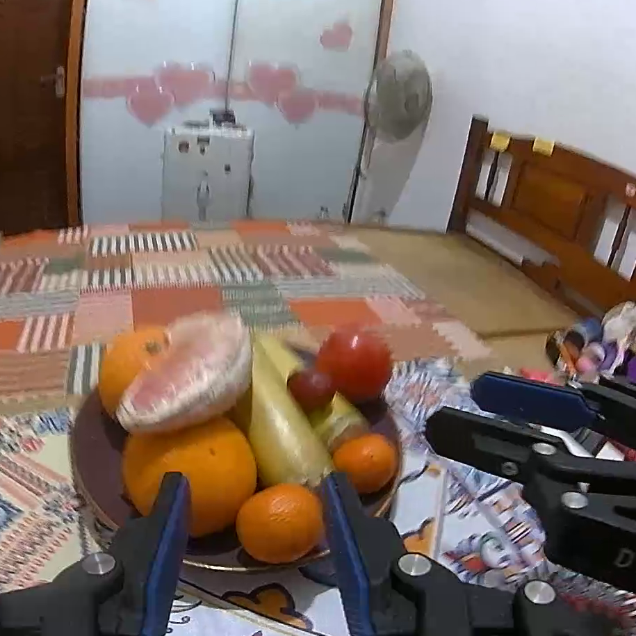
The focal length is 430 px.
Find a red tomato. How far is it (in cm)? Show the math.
Position in the image: (356, 358)
Opposite edges: (327, 339), (385, 384)
Span in the image = sqrt((385 - 327)^2 + (384 - 339)^2) = 73 px
True span ≈ 4.7 cm
Depth = focal length * true span / span in the image = 430 * 4.7 / 73 = 27.7 cm
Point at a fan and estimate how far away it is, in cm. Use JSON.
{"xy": [398, 98], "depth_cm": 143.3}
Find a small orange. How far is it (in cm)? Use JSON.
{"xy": [279, 524], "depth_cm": 16.4}
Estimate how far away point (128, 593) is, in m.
0.073
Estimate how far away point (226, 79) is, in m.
1.658
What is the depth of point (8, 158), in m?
1.960
